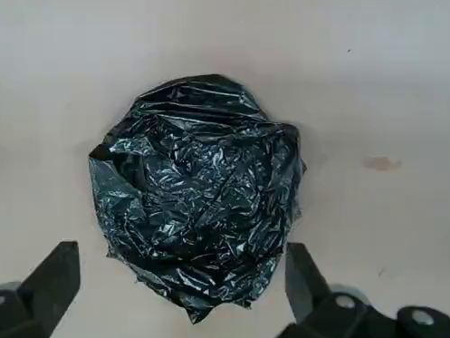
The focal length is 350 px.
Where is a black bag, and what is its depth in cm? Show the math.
Pixel: (197, 193)
Opposite edges: (135, 275), (263, 111)
Size in the image = √((263 − 135)² + (275 − 111)²) = 208 px
True size ≈ 33.4 cm
Distance from the camera = focal length × true size ÷ size in the image = 350 × 33.4 ÷ 208 = 56.2 cm
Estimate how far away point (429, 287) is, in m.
0.635
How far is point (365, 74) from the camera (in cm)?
55.2
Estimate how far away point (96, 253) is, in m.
0.615
